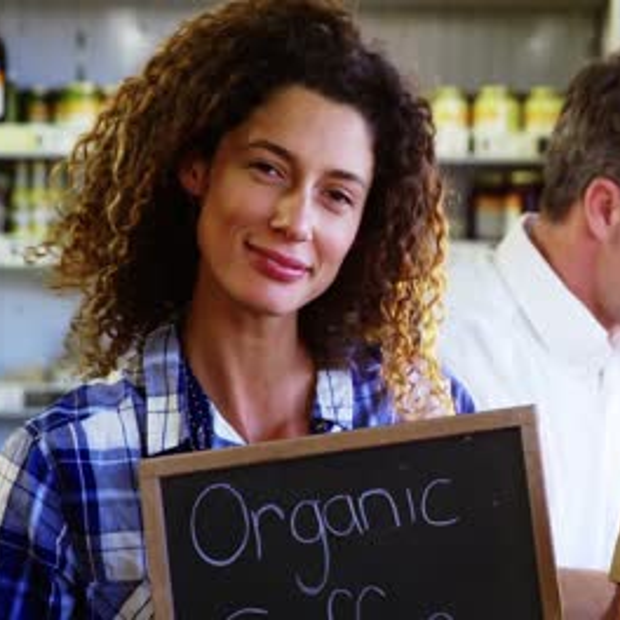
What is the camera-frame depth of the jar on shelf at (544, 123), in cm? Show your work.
Edge pixels: (553, 87), (529, 148)
True span parallel to the image plane: about 16.3 cm
Span in pixels = sqrt((553 - 529)^2 + (148 - 87)^2) = 66 px
Focal length: about 1610 px
Depth = focal length * true span / span in pixels = 1610 * 16.3 / 66 = 397.6 cm
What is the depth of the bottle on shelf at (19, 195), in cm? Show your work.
Edge pixels: (20, 160), (20, 240)
True span parallel to the image plane: about 20.2 cm
Span in pixels = 240 - 160 = 80 px
Depth = focal length * true span / span in pixels = 1610 * 20.2 / 80 = 406.5 cm
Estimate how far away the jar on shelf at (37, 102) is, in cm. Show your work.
Edge pixels: (34, 86), (34, 122)
True span parallel to the image plane: about 9.1 cm
Span in pixels = 122 - 86 = 36 px
Depth = focal length * true span / span in pixels = 1610 * 9.1 / 36 = 407.0 cm
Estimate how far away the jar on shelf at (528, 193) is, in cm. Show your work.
Edge pixels: (526, 168), (526, 212)
True span parallel to the image plane: about 11.0 cm
Span in pixels = 212 - 168 = 44 px
Depth = focal length * true span / span in pixels = 1610 * 11.0 / 44 = 402.5 cm
